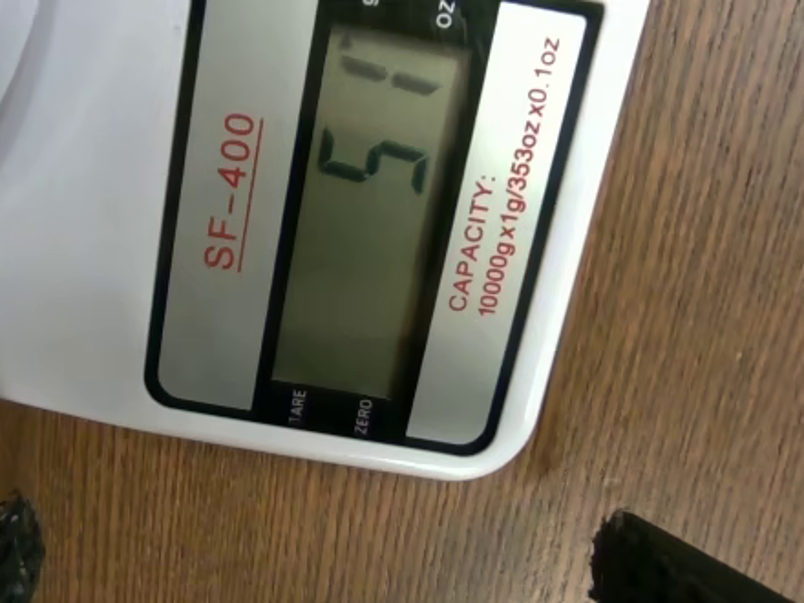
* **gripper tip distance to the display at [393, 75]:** 7.1 centimetres
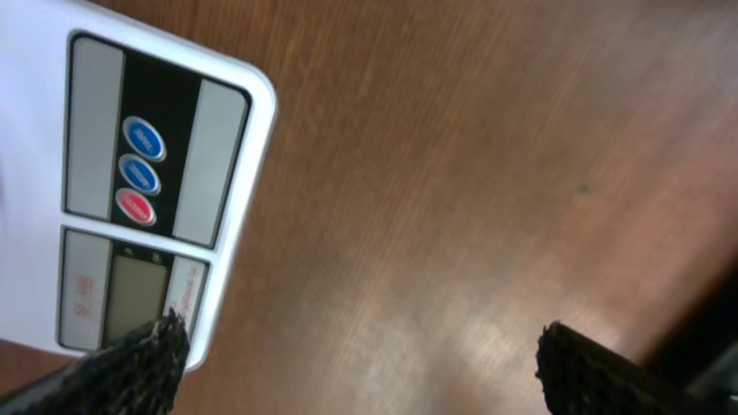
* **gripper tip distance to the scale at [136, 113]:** 10.7 centimetres
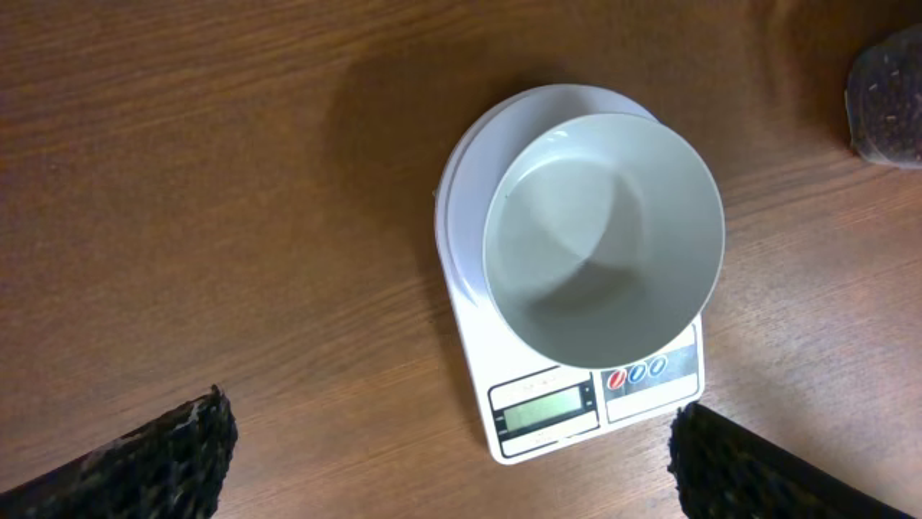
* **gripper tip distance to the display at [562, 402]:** 22.1 centimetres
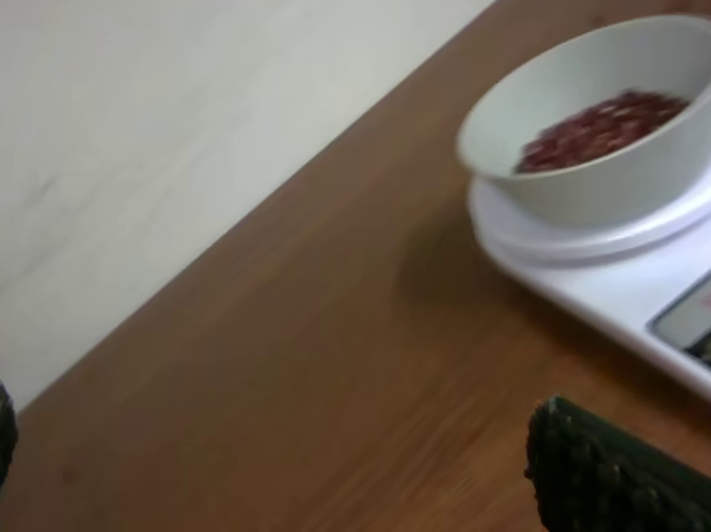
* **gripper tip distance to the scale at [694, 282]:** 22.1 centimetres
